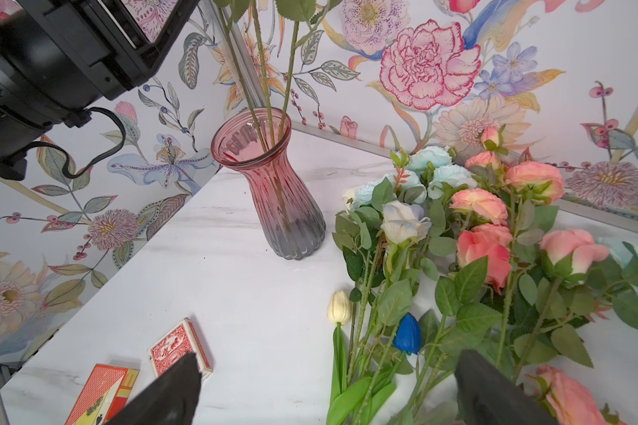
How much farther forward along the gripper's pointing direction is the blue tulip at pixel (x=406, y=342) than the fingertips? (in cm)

16.3 centimeters.

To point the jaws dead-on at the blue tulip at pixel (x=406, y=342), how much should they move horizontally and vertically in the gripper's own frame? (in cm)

Right: 9.6 centimeters and down: 17.5 centimeters.

